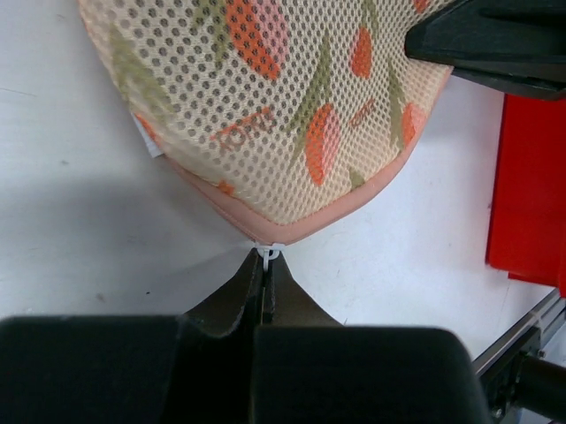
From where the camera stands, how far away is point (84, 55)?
0.120m

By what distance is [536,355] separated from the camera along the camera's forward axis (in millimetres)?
482

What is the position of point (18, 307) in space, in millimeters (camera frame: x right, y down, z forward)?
(-88, 31, 114)

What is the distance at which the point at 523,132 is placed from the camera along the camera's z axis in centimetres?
34.5

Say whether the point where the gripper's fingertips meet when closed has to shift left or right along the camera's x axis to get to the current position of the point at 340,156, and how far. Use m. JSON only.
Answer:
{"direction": "right", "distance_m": 0.029}

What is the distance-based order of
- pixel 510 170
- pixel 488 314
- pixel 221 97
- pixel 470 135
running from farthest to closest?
pixel 488 314 → pixel 510 170 → pixel 470 135 → pixel 221 97

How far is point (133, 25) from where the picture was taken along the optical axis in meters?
0.089

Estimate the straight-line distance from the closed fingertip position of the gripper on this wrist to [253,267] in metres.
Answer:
0.032

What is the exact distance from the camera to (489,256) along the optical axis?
36.2cm

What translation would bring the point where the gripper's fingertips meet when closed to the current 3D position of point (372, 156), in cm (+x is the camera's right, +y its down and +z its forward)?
(4.5, -4.3, 0.1)

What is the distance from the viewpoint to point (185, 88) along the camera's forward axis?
9.9cm

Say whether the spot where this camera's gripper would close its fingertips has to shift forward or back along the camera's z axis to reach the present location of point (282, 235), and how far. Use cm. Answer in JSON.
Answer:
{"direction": "back", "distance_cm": 2.0}

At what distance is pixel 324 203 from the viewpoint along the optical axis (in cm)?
13.7

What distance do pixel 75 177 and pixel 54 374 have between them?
0.358 feet

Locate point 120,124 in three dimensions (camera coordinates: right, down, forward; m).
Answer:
(-0.061, -0.034, 0.130)

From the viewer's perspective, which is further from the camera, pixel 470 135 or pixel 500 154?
pixel 500 154

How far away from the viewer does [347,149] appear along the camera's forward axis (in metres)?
0.140

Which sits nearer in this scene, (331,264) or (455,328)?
(331,264)

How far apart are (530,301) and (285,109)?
534mm

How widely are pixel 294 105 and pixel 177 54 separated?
42 mm

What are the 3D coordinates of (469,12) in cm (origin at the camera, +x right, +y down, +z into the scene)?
(8.7, -9.4, 15.9)

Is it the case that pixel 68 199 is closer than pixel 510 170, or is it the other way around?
pixel 68 199

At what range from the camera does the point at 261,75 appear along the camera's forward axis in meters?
0.111

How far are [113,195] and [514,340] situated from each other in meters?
0.511

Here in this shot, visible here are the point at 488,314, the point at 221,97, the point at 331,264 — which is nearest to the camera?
the point at 221,97

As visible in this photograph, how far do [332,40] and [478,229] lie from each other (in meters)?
0.298

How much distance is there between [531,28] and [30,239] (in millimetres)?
221
